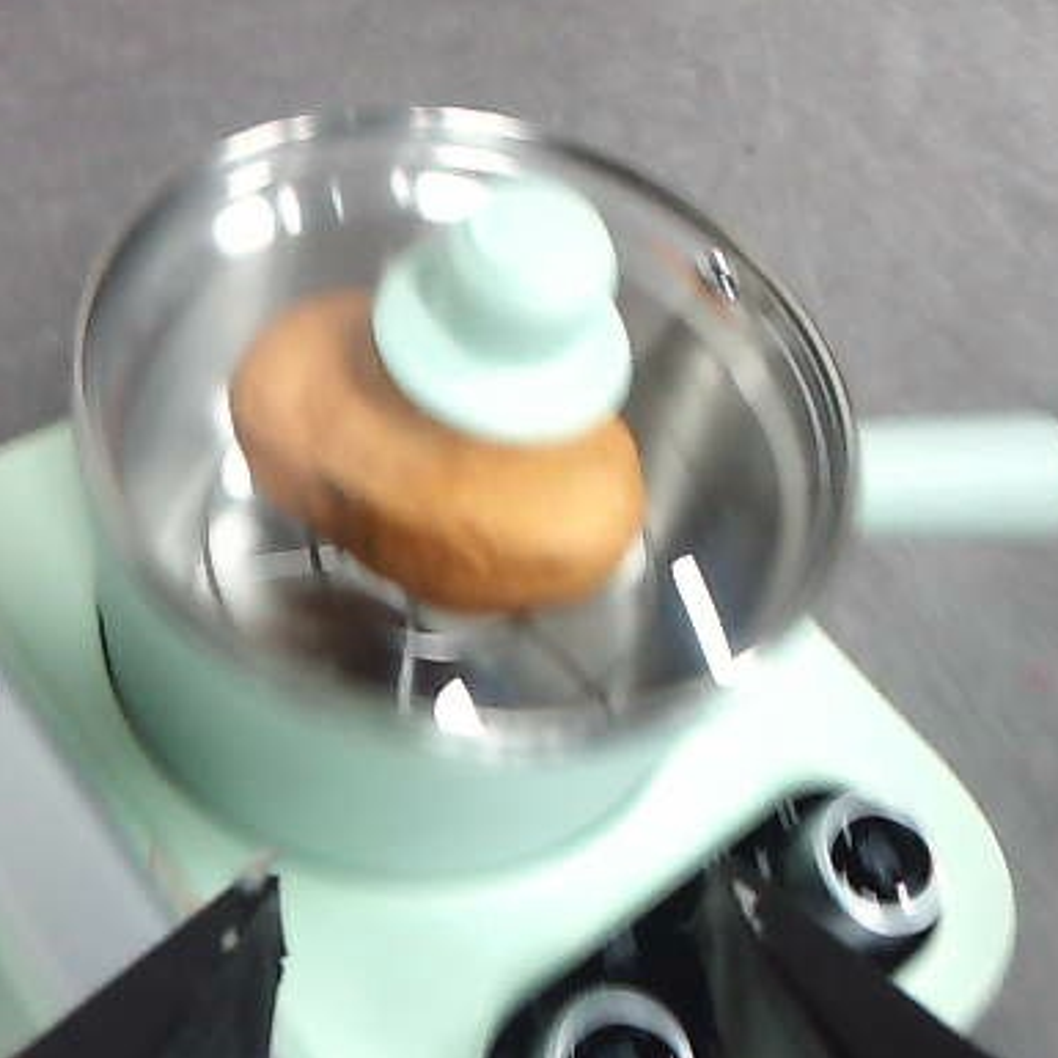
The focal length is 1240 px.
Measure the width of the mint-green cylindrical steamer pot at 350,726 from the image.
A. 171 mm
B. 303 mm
A
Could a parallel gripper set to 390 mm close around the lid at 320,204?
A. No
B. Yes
B
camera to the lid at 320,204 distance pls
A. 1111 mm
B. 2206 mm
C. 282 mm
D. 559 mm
C
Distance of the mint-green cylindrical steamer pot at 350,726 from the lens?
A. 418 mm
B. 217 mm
B
